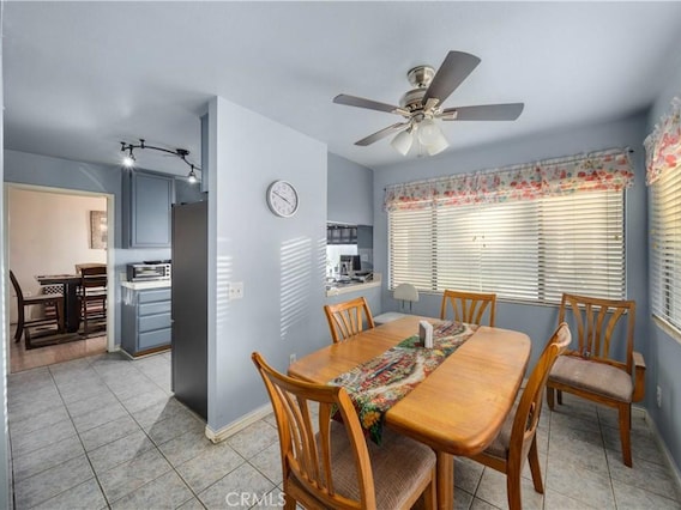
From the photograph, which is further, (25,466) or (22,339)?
(22,339)

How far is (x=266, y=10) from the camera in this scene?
133 centimetres

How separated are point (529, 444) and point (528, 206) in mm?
2244

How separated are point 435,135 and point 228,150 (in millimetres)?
1479

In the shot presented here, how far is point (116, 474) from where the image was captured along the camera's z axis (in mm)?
1853

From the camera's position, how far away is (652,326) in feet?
6.84

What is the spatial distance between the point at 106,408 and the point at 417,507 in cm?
269

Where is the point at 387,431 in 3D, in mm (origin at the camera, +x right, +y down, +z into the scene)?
(241, 867, 1390)

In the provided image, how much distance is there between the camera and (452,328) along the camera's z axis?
210 centimetres

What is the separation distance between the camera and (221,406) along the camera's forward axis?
7.08 feet

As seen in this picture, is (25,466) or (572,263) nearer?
(25,466)

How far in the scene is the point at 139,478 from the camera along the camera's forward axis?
71.5 inches

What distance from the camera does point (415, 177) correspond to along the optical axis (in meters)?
3.55

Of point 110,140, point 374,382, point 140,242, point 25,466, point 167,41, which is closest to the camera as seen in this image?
point 374,382

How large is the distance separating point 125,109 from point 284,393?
8.48 feet

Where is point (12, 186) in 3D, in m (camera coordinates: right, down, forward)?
(-3.57, -0.76, 3.38)

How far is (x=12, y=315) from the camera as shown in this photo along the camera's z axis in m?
5.32

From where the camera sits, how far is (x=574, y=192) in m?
2.45

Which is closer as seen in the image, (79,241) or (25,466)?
(25,466)

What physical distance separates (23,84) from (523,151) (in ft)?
13.1

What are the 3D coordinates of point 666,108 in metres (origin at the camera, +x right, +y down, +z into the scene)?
(2.13, -0.96, 1.73)

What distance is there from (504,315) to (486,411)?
218 cm

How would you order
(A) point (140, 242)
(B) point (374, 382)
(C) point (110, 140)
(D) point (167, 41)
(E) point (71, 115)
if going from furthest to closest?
(A) point (140, 242) → (C) point (110, 140) → (E) point (71, 115) → (D) point (167, 41) → (B) point (374, 382)
